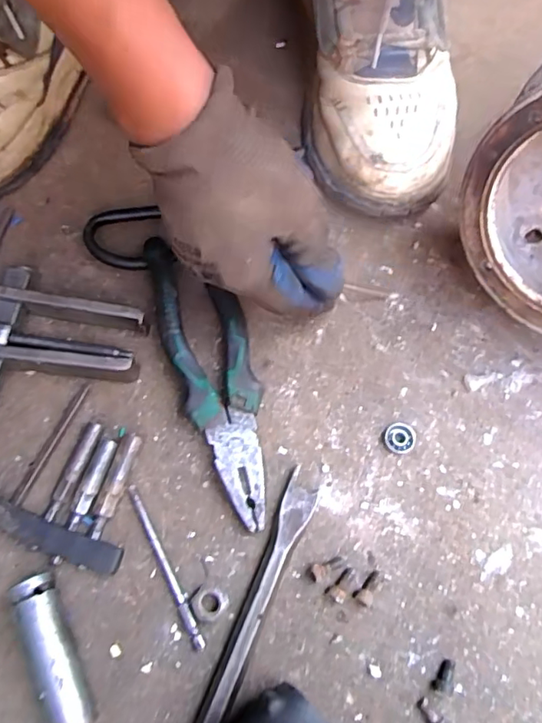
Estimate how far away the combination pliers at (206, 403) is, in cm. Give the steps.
Edges: (152, 237), (257, 531)
Real size across the view: about 19.6 cm
Size in the image = sqrt((257 - 152)^2 + (531 - 237)^2) = 312 px
Focal length: about 550 px
Distance from the camera = focal length * real size / size in the image = 550 * 19.6 / 312 = 34.6 cm
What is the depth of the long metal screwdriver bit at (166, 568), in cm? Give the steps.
Edges: (132, 484), (200, 650)
Real size across the view: about 10.4 cm
Size in the image = sqrt((200 - 132)^2 + (650 - 484)^2) = 179 px
Distance from the camera = focal length * real size / size in the image = 550 * 10.4 / 179 = 32.0 cm
